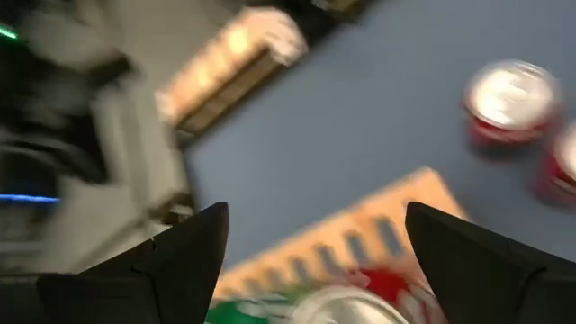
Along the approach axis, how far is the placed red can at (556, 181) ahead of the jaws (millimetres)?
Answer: approx. 111 mm
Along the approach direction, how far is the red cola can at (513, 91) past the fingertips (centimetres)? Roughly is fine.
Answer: approx. 14 cm
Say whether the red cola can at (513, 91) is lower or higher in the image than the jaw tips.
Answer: higher
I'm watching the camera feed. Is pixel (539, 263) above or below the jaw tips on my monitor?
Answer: below
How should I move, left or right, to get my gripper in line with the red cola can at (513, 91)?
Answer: right
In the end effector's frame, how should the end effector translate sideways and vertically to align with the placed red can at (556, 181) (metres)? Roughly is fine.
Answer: 0.20 m right, 0.03 m down
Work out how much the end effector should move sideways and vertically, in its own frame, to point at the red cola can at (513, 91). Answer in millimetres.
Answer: 165 mm right, 33 mm up
